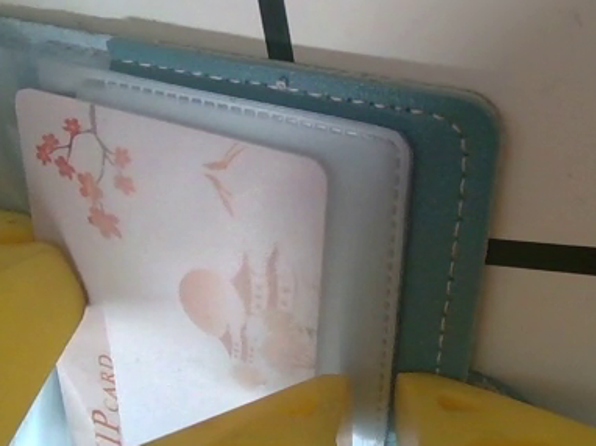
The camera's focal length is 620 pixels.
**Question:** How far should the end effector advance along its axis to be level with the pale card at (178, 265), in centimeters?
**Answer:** The pale card at (178, 265) is 1.2 cm ahead.

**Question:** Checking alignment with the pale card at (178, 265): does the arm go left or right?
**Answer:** My answer: left.

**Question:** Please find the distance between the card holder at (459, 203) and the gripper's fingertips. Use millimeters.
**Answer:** 37 mm in a straight line.

